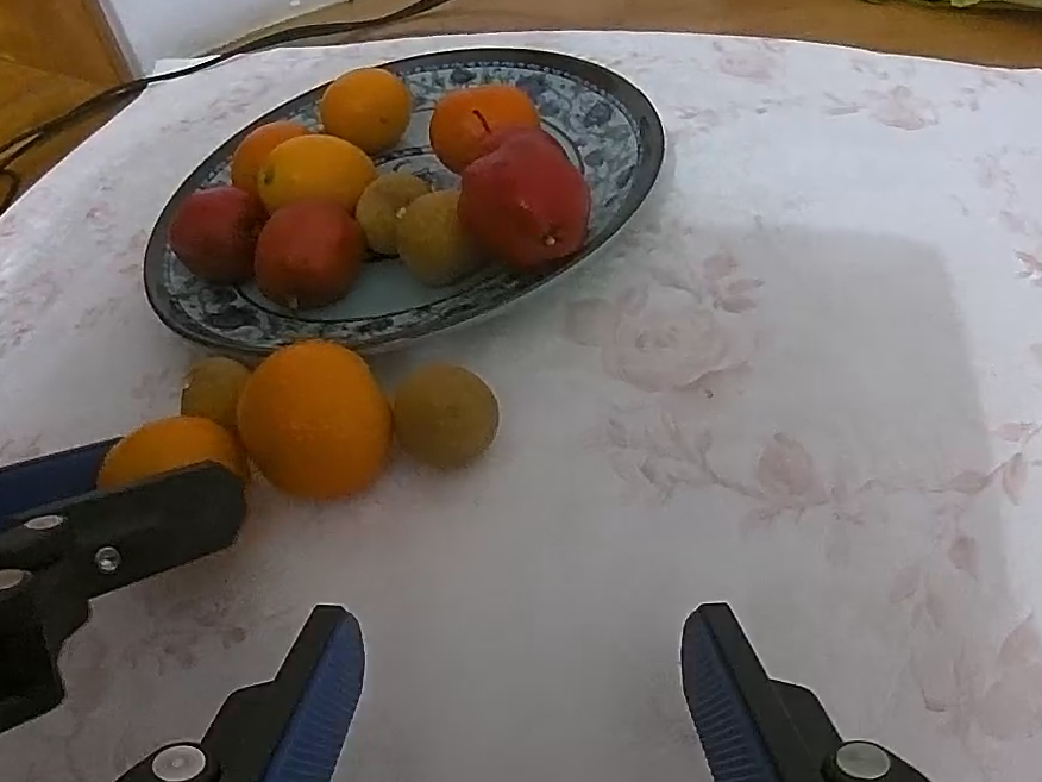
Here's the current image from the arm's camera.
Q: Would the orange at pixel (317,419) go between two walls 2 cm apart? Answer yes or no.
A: No.
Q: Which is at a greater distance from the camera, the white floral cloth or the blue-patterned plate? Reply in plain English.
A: The blue-patterned plate is more distant.
